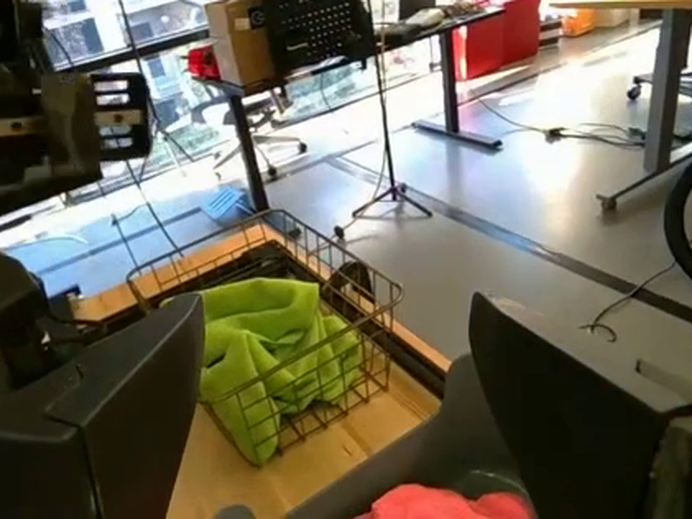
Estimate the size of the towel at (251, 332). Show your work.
Actual size ≈ 15.5 cm
Edge pixels: (217, 287), (307, 405)
Apparent size = √((307 − 217)² + (405 − 287)²) = 148 px
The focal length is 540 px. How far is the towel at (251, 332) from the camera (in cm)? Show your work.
Depth = focal length × actual size ÷ apparent size = 540 × 15.5 ÷ 148 = 56.6 cm
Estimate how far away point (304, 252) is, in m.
0.82
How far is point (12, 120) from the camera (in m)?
0.31
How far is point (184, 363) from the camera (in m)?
0.09
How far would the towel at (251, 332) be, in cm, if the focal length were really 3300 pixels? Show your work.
Depth = focal length × actual size ÷ apparent size = 3300 × 15.5 ÷ 148 = 345.6 cm
